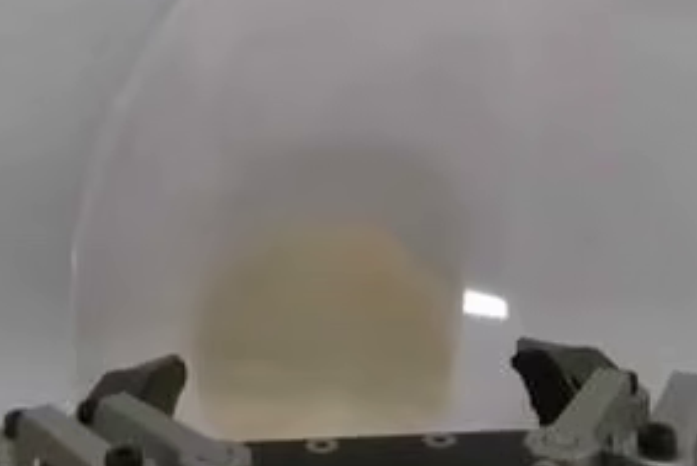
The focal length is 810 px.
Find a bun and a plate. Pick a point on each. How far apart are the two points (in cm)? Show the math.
Bun: pixel (328, 302), depth ~ 26.1 cm
Plate: pixel (624, 80), depth ~ 26.1 cm
Difference across the image ~ 11.9 cm
Depth difference = 26.1 - 26.1 = 0.0 cm
Total distance = sqrt(difference across the image**2 + depth difference**2) = sqrt(11.9**2 + 0.0**2) = 11.9 cm
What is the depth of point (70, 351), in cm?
24.7
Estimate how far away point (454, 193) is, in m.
0.26
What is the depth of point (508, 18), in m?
0.25
